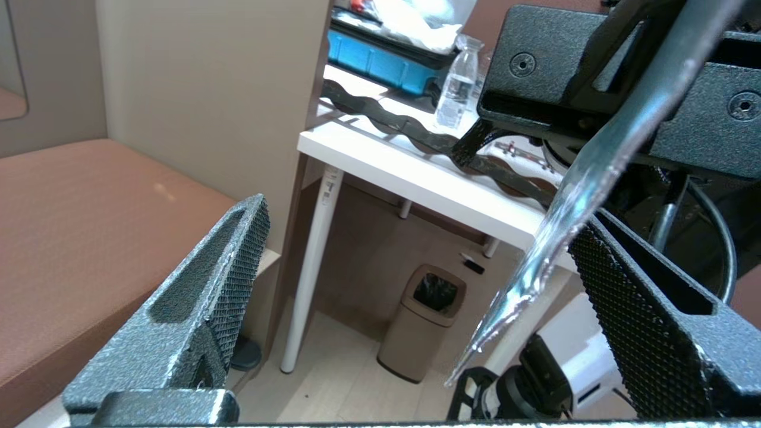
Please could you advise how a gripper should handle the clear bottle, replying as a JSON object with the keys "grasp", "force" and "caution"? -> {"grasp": "close the fingers around the sides of the body, keeping the bottle upright", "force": "gentle but firm enough to prevent slipping", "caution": "avoid squeezing hard or tilting it, as it may deform or spill if it is open"}
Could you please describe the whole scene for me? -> Two dark, textured gripper fingers reach into the view, with a shiny, transparent or metallic-looking strip hanging in front of the right one. Behind them is a white table holding a clear bottle, a blue container and a long, wavy dark strip, with a brown waste bin on the pale floor below. To the left are a light-coloured panel and a flat brownish-pink surface.
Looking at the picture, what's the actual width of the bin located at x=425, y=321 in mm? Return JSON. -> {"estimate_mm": 148}
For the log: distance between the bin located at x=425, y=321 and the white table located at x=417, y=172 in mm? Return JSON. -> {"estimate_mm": 519}
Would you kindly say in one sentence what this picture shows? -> It shows a robot gripper's view of a room with a cluttered white table, a waste bin on the floor and a brownish-pink surface to the left.
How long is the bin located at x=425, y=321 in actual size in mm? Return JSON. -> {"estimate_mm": 350}
